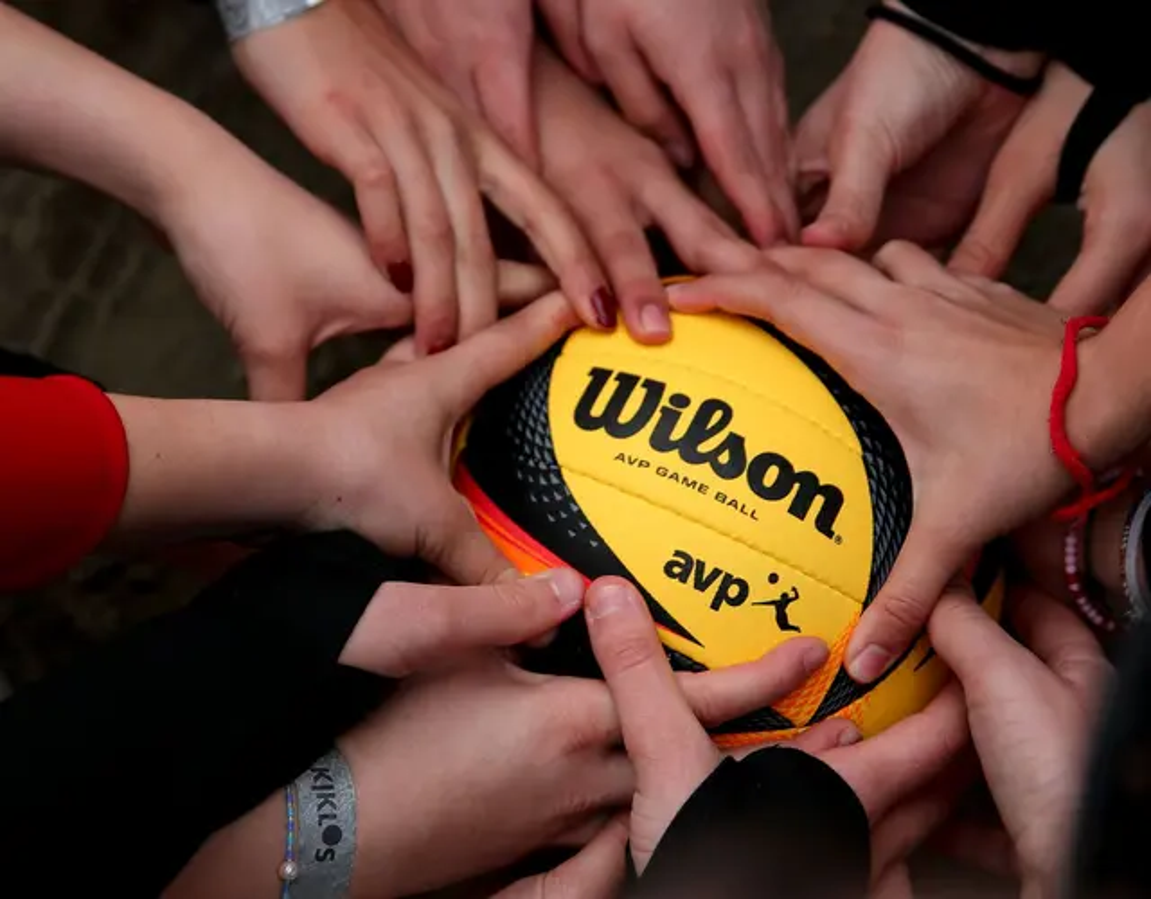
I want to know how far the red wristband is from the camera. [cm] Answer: 62.7 cm
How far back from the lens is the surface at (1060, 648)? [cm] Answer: 68.1 cm
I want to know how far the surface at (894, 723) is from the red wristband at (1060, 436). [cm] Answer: 11.8 cm
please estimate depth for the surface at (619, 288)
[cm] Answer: 67.3 cm
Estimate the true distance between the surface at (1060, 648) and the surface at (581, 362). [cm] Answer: 20.4 cm
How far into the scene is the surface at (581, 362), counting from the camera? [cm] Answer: 65.8 cm
